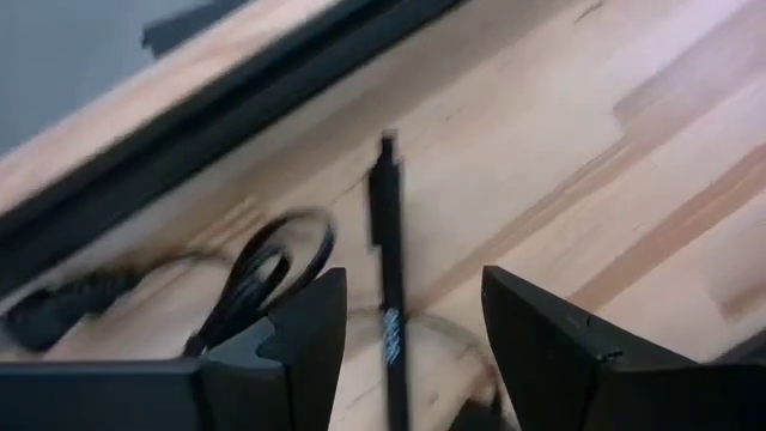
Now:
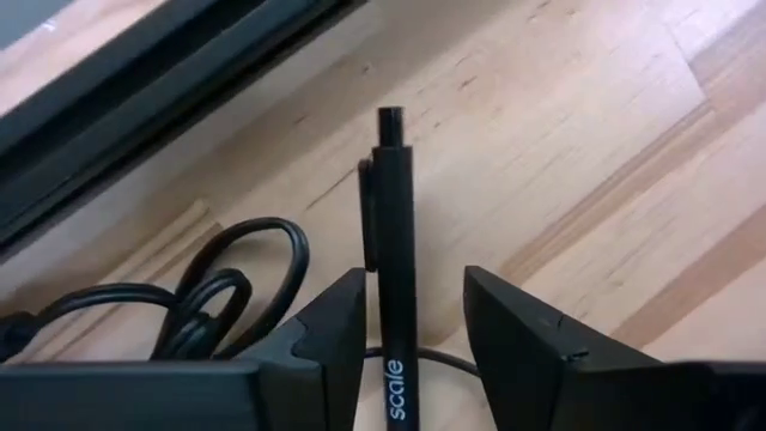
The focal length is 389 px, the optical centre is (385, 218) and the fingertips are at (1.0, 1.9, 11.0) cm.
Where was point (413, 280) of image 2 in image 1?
[400, 261]
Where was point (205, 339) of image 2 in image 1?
[254, 296]
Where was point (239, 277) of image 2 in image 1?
[284, 251]
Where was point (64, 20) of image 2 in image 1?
[165, 65]
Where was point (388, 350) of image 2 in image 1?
[385, 309]
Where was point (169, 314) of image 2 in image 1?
[230, 277]
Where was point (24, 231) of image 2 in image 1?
[128, 212]
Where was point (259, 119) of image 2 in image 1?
[300, 136]
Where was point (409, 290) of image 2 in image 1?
[398, 268]
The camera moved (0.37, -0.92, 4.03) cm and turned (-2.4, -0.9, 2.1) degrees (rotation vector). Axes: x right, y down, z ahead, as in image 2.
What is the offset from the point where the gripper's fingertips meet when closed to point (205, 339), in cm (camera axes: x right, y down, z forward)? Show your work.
Match in image 1: (254, 296)
Lens distortion: small
Without the rotation = (254, 296) rotated by (2.4, 0.9, -2.1) degrees = (264, 283)
Shift in x = 264 - 205 = 59 px
Pixels from centre = 264 - 385 = -121 px
Depth = (focal length * move right - pixels from centre * move ahead) / shift = (389 * 0.37 - (-121) * 4.03) / 59 = (143.93 - (-487.63)) / 59 = 631.56 / 59 = 10.7 cm
Right of the camera = (x - centre x) * depth / focal length = (205 - 385) * 10.7 / 389 = -5.0 cm
Down from the camera = (y - centre y) * depth / focal length = (339 - 218) * 10.7 / 389 = 3.3 cm
Offset = (right, down, depth) - fingertips = (-5.0, 3.3, 10.7) - (1.0, 1.9, 11.0) = (-6.0, 1.4, -0.3) cm
Between the fingers? no
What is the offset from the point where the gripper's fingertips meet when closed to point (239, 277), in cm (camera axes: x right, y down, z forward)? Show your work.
Match in image 1: (284, 251)
Lens distortion: small
Without the rotation = (284, 251) rotated by (2.4, 0.9, -2.1) degrees = (292, 238)
Shift in x = 292 - 239 = 53 px
Pixels from centre = 292 - 385 = -93 px
Depth = (focal length * move right - pixels from centre * move ahead) / shift = (389 * 0.37 - (-93) * 4.03) / 53 = (143.93 - (-374.79)) / 53 = 518.72 / 53 = 9.8 cm
Right of the camera = (x - centre x) * depth / focal length = (239 - 385) * 9.8 / 389 = -3.7 cm
Down from the camera = (y - centre y) * depth / focal length = (277 - 218) * 9.8 / 389 = 1.5 cm
Offset = (right, down, depth) - fingertips = (-3.7, 1.5, 9.8) - (1.0, 1.9, 11.0) = (-4.7, -0.4, -1.2) cm
Between the fingers? maybe
